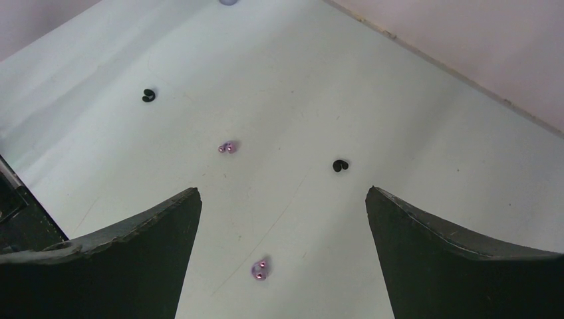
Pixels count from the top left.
Operator: What's the camera depth reading for point (180, 40)?
A) 0.31 m
B) 0.62 m
C) 0.15 m
D) 1.25 m
Robot: B
Operator: Does point (396, 133) appear deeper in the image than point (308, 271)?
A) Yes
B) No
Robot: A
Operator: Which is further off, point (525, 204) or point (420, 266)?
A) point (420, 266)
B) point (525, 204)
Robot: B
Operator: How far from the camera would you say point (288, 269) is?
A) 0.23 m
B) 0.44 m
Robot: B
Operator: How far away from the viewer does point (8, 220) sit?
A) 0.47 m
B) 0.87 m
Robot: A
Operator: Taking depth into account, what's the distance between point (288, 269) and point (396, 133)?
A) 0.14 m
B) 0.31 m
Robot: B
